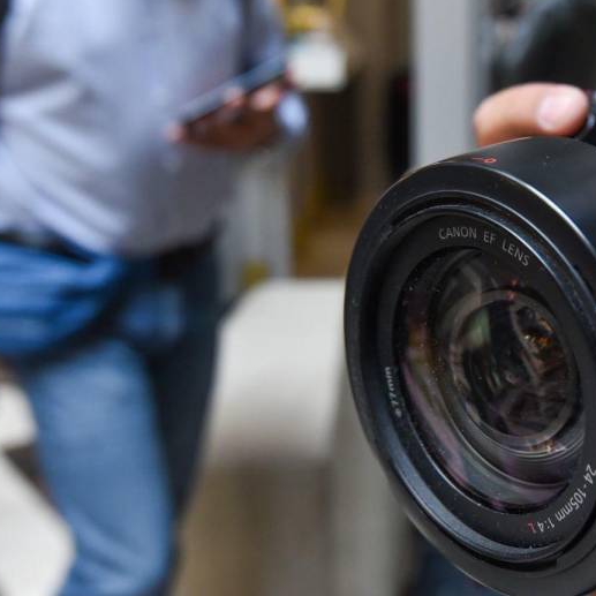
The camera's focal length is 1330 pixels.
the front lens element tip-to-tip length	6.6 cm
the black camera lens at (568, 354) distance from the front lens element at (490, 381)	3.6 cm
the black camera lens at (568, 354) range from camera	30.4 cm
